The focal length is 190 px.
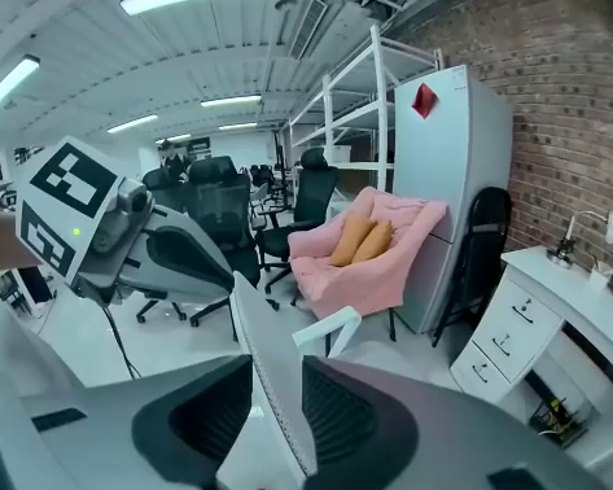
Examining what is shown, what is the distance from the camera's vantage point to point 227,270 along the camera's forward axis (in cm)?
19.2

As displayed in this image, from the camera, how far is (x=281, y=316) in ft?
4.553

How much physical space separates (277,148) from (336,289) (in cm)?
360.7

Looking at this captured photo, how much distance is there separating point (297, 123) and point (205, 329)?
3.861 metres

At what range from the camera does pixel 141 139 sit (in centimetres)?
360.2

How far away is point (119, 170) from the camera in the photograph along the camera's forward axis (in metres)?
0.123

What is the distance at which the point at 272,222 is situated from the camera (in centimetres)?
183.2

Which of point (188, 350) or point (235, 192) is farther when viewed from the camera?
point (235, 192)

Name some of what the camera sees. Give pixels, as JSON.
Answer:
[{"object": "backrest panel", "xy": [268, 389]}]

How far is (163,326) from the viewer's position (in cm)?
119.0

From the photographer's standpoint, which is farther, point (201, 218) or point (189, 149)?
point (189, 149)

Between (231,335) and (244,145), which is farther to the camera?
(244,145)

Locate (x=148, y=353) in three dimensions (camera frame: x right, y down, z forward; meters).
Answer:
(-1.058, 0.733, 0.954)

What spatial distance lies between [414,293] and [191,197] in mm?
1654

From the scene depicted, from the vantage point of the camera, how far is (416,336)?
3.899ft

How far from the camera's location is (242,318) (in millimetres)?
207

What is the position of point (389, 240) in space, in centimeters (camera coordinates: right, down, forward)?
(45.9, -2.8, 106.8)

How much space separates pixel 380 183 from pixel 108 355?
2318 mm
